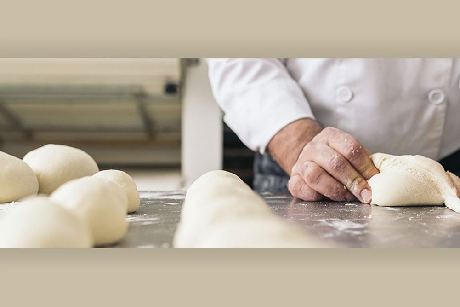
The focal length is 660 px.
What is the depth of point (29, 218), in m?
0.77
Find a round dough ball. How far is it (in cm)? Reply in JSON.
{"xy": [96, 207], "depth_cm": 82.5}
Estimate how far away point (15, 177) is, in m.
1.07
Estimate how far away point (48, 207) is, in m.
0.77
